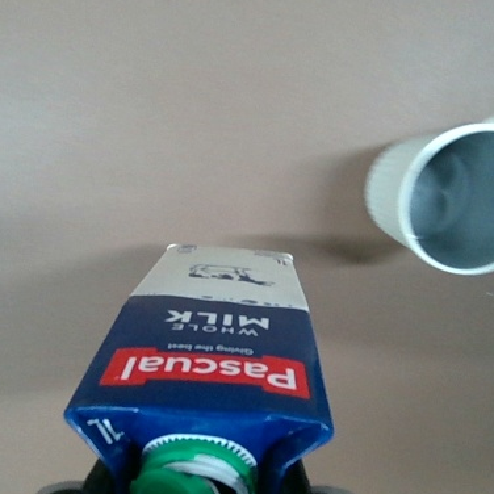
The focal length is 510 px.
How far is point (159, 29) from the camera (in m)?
0.347
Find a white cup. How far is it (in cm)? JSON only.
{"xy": [460, 195], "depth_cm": 36.9}
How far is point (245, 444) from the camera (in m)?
0.125
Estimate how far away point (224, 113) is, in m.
0.360
